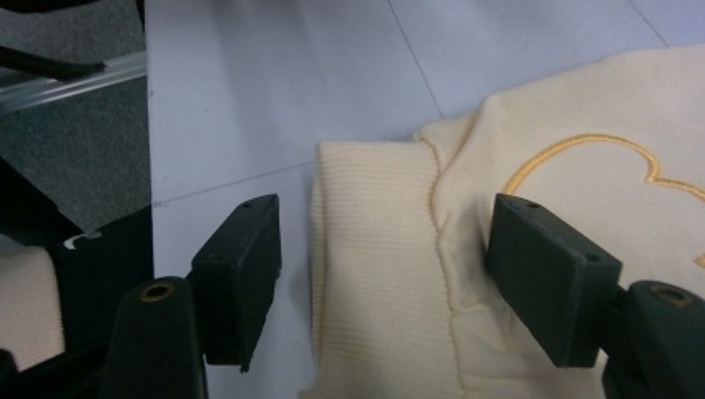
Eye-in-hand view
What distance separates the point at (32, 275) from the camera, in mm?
Around 199 millimeters
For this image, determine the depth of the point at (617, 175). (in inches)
Around 4.7 inches
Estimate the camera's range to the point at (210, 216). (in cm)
Around 12.3 centimeters
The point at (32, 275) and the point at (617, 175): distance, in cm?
Around 28.1 centimeters
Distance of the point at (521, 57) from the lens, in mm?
Around 140 millimeters
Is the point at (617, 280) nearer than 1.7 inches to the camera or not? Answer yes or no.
No
